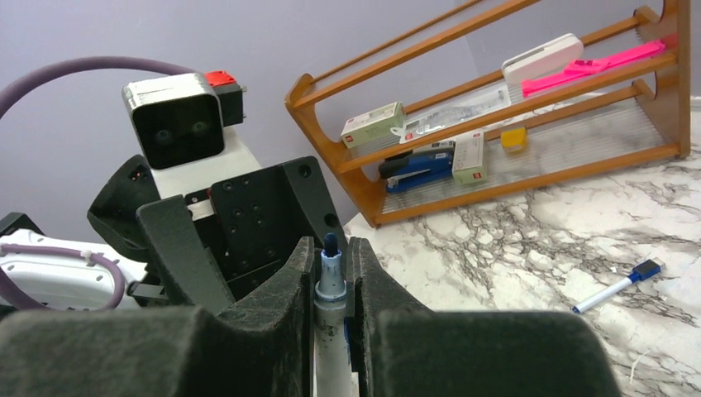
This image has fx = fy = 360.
> Before grasping the pen located at (648, 268), should you move the gripper right?
Yes.
> Quick check: fingertips to the pen located at (648, 268), along the approach axis, how far?
11.0 cm.
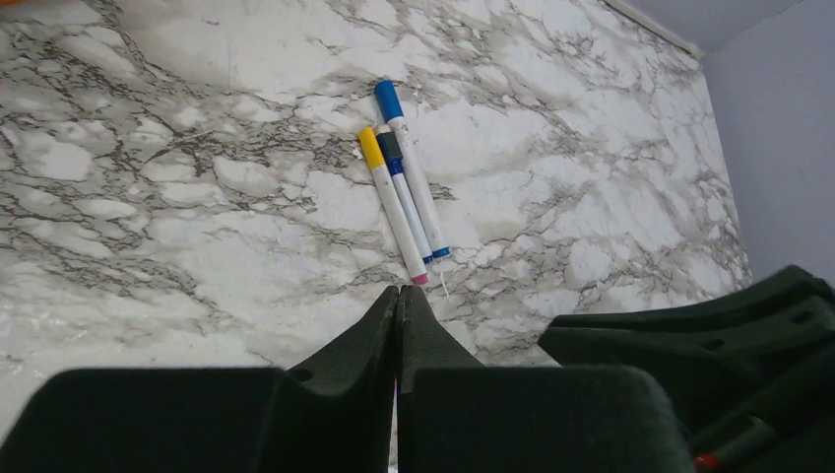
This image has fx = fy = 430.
> Before grasping the blue cap located at (384, 89), should you move the gripper right?
No.
> Quick check: fingertips to the yellow cap located at (369, 145), along the approach axis, how far?
17.7 cm.
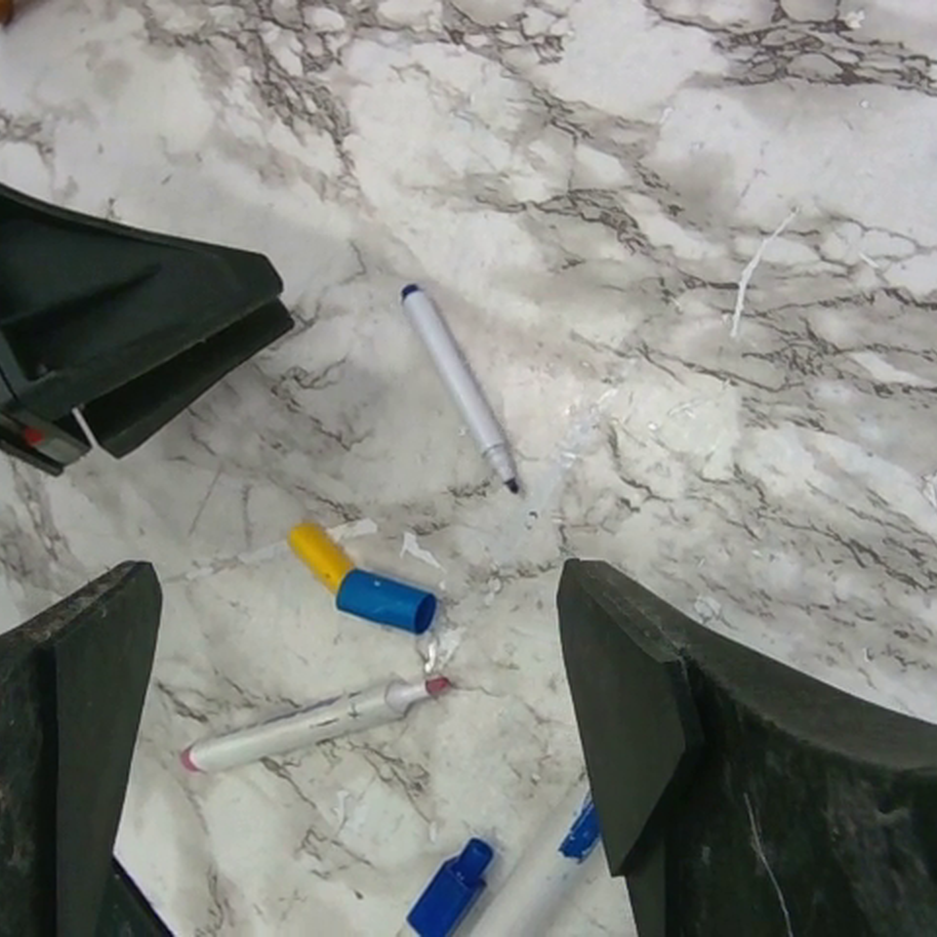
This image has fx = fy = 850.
> Before grasping the white pen located at (424, 317), should you move the gripper right?
Yes.
> Quick check: fingertips to the white pen located at (424, 317), along the approach axis, how far?
15.9 cm.
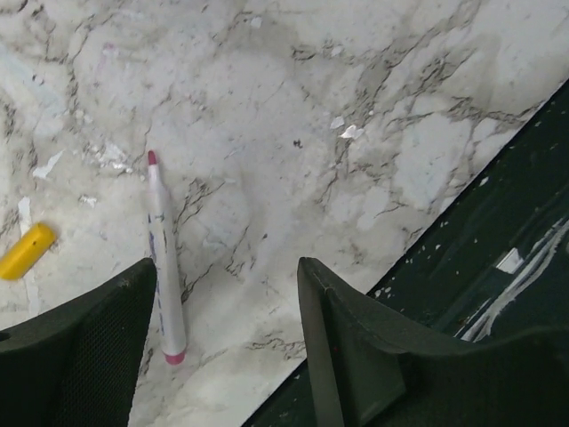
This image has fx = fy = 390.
> Before grasping the pen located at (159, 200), should you move the gripper right?
No.
> Quick check: fingertips to the pen, along the approach axis, how far?
4.9 cm.
